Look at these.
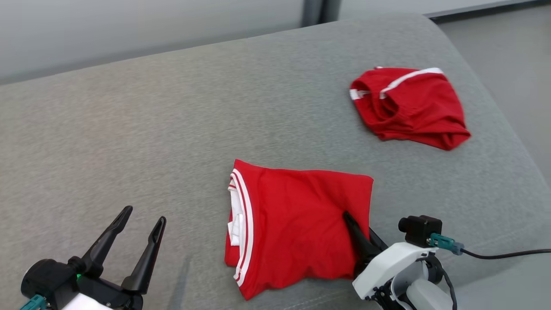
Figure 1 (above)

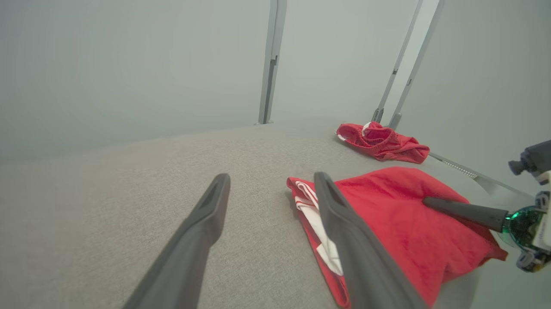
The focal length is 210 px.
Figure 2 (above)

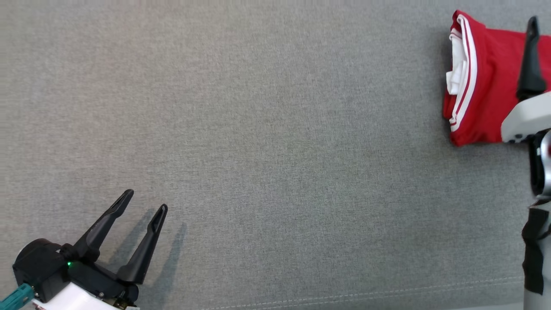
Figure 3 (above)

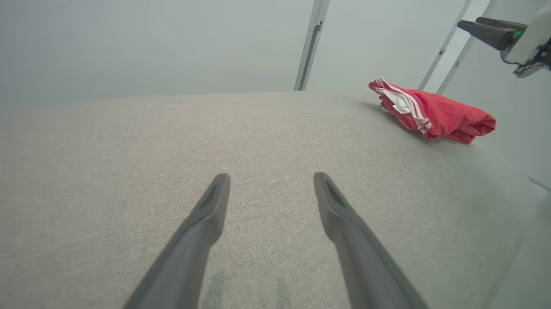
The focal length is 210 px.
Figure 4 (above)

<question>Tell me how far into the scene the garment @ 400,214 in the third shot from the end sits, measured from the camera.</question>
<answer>approx. 247 millimetres</answer>
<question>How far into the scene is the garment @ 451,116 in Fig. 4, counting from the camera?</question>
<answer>approx. 411 millimetres</answer>
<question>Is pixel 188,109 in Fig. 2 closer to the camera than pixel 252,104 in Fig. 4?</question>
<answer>no</answer>
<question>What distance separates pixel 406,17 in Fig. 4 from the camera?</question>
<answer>approx. 901 millimetres</answer>
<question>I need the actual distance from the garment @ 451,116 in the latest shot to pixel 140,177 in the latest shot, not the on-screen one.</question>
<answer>approx. 530 millimetres</answer>
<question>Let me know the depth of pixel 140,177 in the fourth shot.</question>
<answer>approx. 203 millimetres</answer>
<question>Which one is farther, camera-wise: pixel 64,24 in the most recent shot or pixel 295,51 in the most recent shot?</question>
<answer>pixel 295,51 in the most recent shot</answer>
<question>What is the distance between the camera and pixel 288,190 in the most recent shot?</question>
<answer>approx. 223 millimetres</answer>
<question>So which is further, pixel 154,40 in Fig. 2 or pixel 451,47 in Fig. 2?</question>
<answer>pixel 451,47 in Fig. 2</answer>
